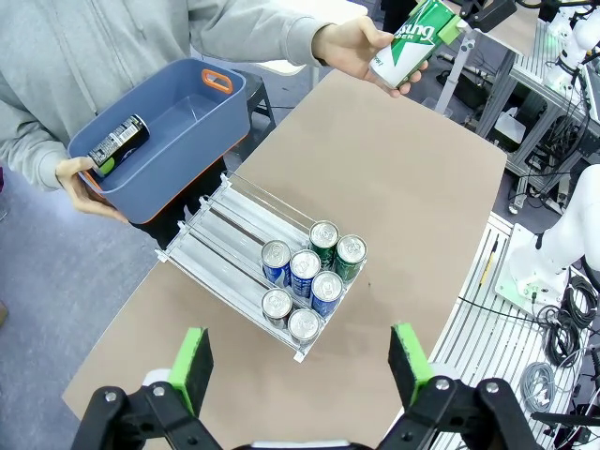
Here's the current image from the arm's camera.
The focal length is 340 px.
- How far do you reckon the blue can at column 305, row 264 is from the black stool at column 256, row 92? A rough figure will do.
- around 1330 millimetres
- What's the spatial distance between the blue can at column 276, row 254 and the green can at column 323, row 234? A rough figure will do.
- around 89 millimetres
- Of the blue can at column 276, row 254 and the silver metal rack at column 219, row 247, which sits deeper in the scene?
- the silver metal rack
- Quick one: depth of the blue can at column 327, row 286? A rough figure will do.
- around 540 millimetres
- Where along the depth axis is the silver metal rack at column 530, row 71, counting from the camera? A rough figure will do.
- around 1293 millimetres
